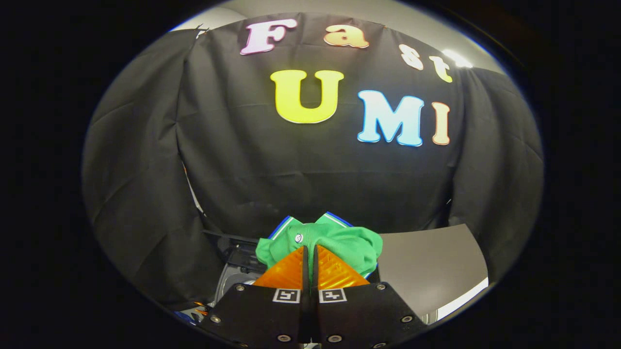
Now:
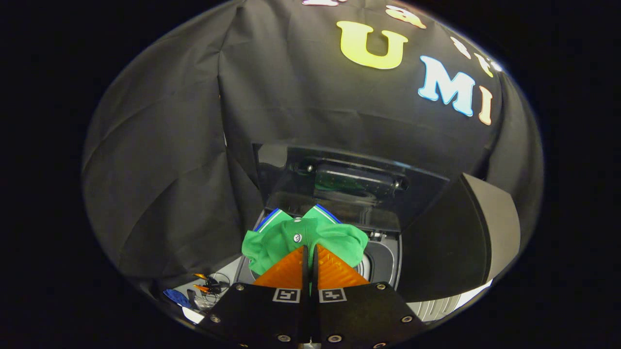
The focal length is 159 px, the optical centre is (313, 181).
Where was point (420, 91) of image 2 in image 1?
[359, 136]
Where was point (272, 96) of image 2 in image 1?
[226, 168]
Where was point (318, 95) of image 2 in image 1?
[263, 162]
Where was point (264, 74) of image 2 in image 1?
[216, 149]
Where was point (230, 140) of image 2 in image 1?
[202, 205]
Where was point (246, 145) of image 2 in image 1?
[215, 208]
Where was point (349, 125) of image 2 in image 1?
[296, 184]
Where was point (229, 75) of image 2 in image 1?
[189, 151]
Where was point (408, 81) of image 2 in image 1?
[346, 128]
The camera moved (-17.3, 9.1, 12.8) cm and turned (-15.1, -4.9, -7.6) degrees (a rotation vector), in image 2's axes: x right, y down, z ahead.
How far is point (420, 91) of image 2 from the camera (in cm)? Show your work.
Match in image 1: (359, 136)
Lens distortion: too large to triangulate
Depth: about 49.7 cm
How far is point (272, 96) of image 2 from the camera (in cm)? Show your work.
Match in image 1: (226, 168)
Lens distortion: too large to triangulate
Depth: about 54.4 cm
